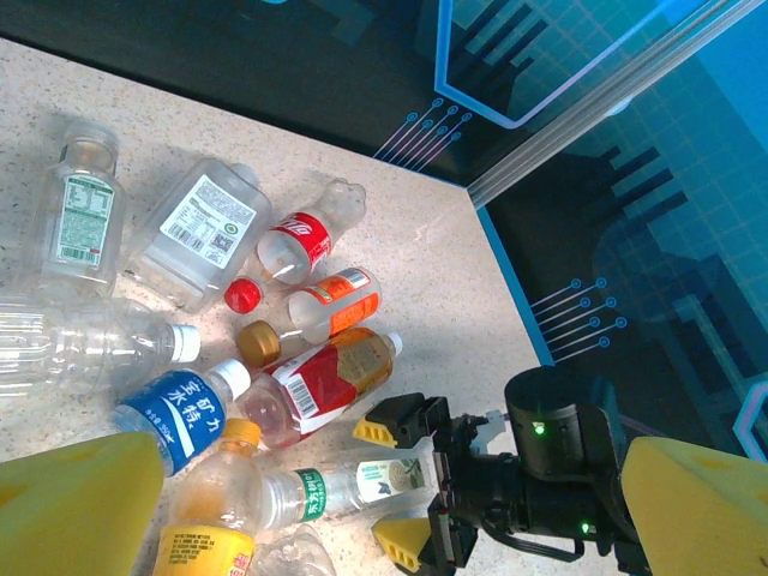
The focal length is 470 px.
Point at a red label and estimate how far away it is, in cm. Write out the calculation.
Pixel: (300, 225)
Endpoints: (288, 217), (326, 256)
Apparent size = sqrt((326 - 288)^2 + (256 - 217)^2) = 54 px
True size ≈ 5.5 cm
Distance from the camera = focal length * true size / apparent size = 470 * 5.5 / 54 = 47.9 cm
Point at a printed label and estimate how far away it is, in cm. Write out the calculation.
Pixel: (209, 222)
Endpoints: (180, 201), (239, 241)
Apparent size = sqrt((239 - 180)^2 + (241 - 201)^2) = 71 px
True size ≈ 5.9 cm
Distance from the camera = focal length * true size / apparent size = 470 * 5.9 / 71 = 39.1 cm
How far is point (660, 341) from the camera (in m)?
0.72
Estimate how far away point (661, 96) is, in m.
0.73
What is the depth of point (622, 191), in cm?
76.5
